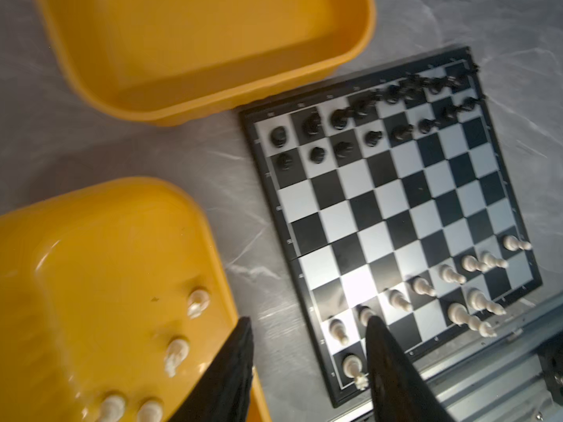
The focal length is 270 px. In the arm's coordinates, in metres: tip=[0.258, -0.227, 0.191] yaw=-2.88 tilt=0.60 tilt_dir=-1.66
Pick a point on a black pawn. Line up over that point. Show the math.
Black pawn: pixel (316, 153)
Spot straight below the gripper: (268, 252)
Gap right in the picture ~ 0.043 m
Gap up in the picture ~ 0.091 m
Picture right, in the arm's axes = (cos(yaw), sin(yaw)) = (cos(-2.88), sin(-2.88)) = (-0.966, -0.259)
Picture up, in the arm's axes = (-sin(yaw), cos(yaw)) = (0.259, -0.966)
Move = gap right * picture right + gap up * picture up = 0.043 * (-0.966, -0.259) + 0.091 * (0.259, -0.966) = (-0.018, -0.099) m
Goal = tip + move = (0.258, -0.227) + (-0.018, -0.099) = (0.240, -0.326) m
Length of the move = sqrt((-0.018)**2 + (-0.099)**2) = 0.101 m
Lined up before the move (within 0.02 m)? 0.101 >= 0.02, so no
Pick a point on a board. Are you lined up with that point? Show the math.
Board: pixel (384, 214)
Spot straight below the gripper: (268, 252)
Gap right in the picture ~ 0.119 m
Gap up in the picture ~ 0.034 m
Picture right, in the arm's axes = (cos(yaw), sin(yaw)) = (cos(-2.88), sin(-2.88)) = (-0.966, -0.259)
Picture up, in the arm's axes = (-sin(yaw), cos(yaw)) = (0.259, -0.966)
Move = gap right * picture right + gap up * picture up = 0.119 * (-0.966, -0.259) + 0.034 * (0.259, -0.966) = (-0.106, -0.064) m
Goal = tip + move = (0.258, -0.227) + (-0.106, -0.064) = (0.152, -0.291) m
Length of the move = sqrt((-0.106)**2 + (-0.064)**2) = 0.124 m
Lined up (within 0.02 m)? 0.124 >= 0.02, so no
